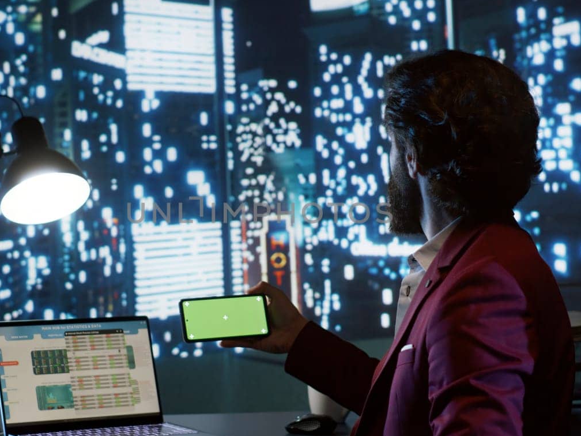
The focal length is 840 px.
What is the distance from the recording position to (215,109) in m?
3.63

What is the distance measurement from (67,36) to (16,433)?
2.18m

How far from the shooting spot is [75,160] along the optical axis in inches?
135

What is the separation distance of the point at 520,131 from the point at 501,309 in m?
0.25

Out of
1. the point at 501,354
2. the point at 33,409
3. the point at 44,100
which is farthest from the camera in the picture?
the point at 44,100

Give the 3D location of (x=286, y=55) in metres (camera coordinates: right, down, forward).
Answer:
(-0.02, -0.71, 3.67)

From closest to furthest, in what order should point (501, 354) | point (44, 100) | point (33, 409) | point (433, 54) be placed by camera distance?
point (501, 354)
point (433, 54)
point (33, 409)
point (44, 100)

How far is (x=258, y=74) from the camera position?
3.64m

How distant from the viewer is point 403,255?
374cm

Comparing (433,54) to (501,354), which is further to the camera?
(433,54)

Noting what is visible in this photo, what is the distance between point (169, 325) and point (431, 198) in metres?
2.58

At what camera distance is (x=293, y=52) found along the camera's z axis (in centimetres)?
368

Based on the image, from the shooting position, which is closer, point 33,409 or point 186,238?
point 33,409

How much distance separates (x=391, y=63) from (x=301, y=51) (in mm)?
413

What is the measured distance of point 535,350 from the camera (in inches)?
39.3

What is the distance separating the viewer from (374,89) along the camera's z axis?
148 inches

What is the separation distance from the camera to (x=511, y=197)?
113 centimetres

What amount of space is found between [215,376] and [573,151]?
189cm

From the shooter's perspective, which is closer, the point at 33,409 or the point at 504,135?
the point at 504,135

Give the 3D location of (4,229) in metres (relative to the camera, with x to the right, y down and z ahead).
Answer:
(-1.16, 0.05, 3.39)

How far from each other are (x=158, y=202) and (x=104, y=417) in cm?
182

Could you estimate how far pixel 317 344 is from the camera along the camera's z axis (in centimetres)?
161

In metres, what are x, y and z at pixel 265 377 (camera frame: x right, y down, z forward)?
(-0.11, 0.69, 3.66)
